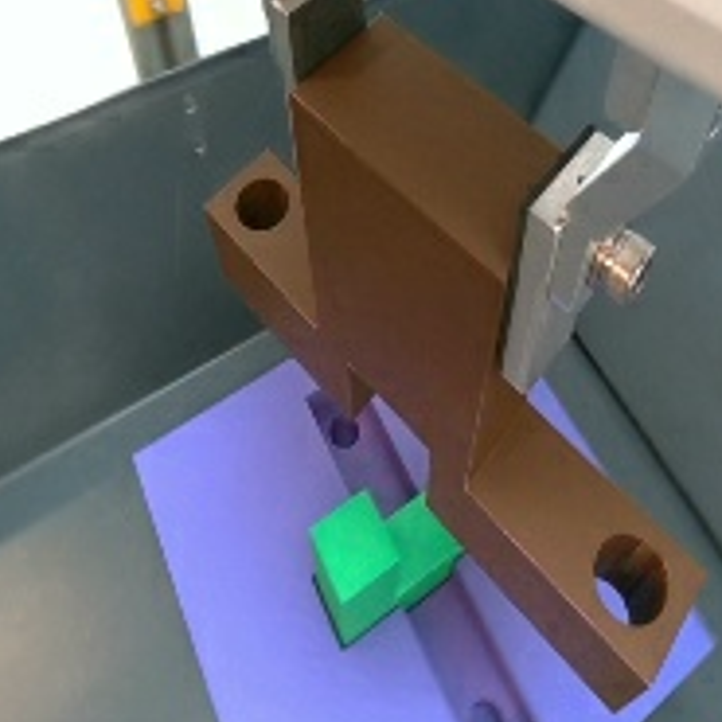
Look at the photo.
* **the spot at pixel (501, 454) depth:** 18 centimeters
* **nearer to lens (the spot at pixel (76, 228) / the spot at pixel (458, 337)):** The spot at pixel (458, 337)
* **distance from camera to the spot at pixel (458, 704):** 31 centimeters
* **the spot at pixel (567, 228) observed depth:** 10 centimeters
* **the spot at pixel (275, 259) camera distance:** 21 centimeters
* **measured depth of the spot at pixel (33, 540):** 38 centimeters
